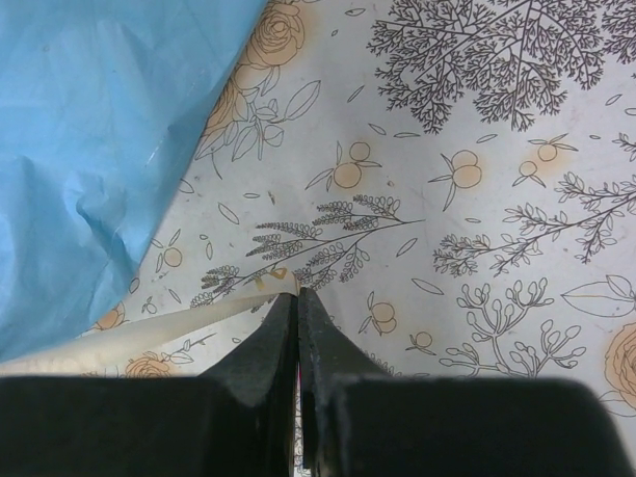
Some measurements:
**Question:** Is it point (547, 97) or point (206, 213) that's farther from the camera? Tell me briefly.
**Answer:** That's point (206, 213).

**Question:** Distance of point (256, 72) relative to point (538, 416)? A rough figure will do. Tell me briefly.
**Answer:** Approximately 18 cm.

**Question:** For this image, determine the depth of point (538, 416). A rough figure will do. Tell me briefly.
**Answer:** I'd estimate 3 cm.

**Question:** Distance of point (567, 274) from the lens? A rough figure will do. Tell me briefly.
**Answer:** It's 18 cm away.

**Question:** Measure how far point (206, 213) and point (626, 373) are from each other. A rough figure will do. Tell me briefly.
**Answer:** Around 18 cm, point to point.

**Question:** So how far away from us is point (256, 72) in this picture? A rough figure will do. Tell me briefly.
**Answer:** 19 cm or so.

